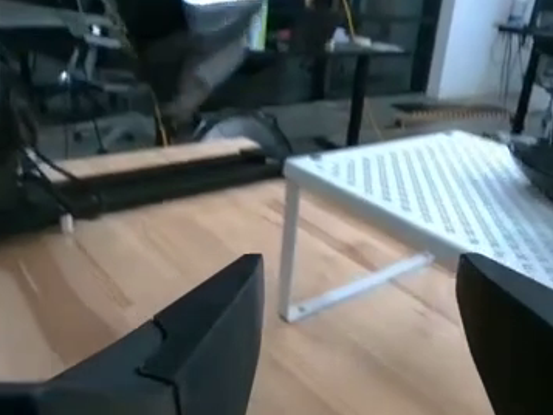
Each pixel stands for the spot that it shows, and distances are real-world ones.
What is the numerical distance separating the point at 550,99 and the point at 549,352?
14.110 ft

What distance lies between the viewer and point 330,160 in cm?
37.9

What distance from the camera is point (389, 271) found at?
1.648ft

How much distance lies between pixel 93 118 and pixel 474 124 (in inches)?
118.80

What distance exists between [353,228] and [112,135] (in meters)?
2.923

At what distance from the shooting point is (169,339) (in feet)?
0.228

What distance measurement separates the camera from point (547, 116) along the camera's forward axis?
11.959 ft

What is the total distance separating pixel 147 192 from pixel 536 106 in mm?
4083

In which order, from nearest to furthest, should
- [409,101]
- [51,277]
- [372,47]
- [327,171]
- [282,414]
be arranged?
[282,414]
[327,171]
[51,277]
[372,47]
[409,101]

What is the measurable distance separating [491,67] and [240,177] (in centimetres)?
518.8

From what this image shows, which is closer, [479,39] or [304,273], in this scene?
[304,273]

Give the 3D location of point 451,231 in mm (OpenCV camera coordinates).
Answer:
(99, 14, 277)

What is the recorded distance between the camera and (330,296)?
0.455 m

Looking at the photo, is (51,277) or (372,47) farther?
(372,47)

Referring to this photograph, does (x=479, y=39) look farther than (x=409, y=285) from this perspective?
Yes

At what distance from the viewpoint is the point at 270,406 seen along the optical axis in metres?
0.336

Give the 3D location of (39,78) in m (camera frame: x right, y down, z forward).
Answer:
(-1.538, -0.847, 3.364)

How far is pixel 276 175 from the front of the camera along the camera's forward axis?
0.713 metres

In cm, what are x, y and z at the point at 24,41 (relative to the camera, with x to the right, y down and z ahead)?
(-47.8, -31.7, 97.8)

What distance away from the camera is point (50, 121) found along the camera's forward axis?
11.284 ft

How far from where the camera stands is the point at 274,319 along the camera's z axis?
42.2 centimetres

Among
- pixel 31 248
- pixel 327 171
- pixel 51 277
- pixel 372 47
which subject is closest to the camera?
pixel 327 171

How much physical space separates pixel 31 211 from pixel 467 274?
51.2 centimetres
